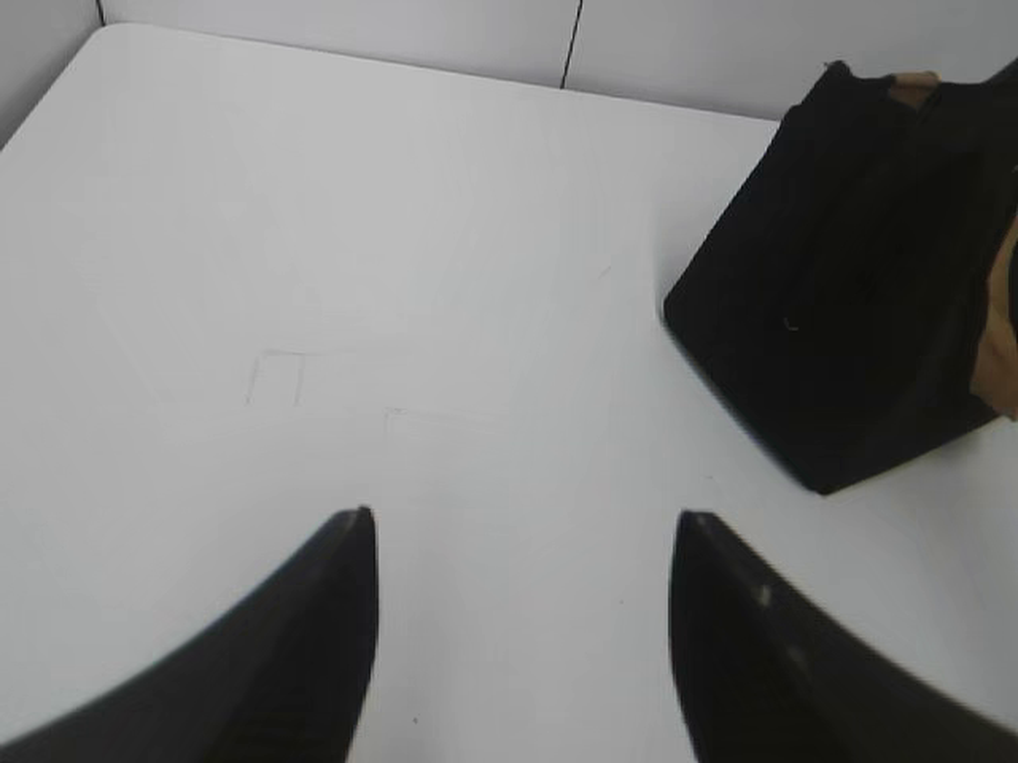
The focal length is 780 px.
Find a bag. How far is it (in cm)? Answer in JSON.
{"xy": [832, 305], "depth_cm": 39.8}
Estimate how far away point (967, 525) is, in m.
0.438
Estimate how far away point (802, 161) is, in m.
0.395
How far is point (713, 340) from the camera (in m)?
0.477
